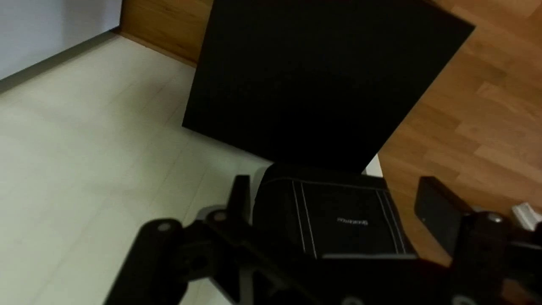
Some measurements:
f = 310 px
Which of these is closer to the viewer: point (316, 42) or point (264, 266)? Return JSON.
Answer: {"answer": "point (264, 266)"}
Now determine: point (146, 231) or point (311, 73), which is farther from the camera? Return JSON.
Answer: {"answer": "point (311, 73)"}
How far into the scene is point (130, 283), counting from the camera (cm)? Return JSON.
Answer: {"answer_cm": 8.3}
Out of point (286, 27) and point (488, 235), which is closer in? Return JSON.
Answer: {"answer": "point (488, 235)"}
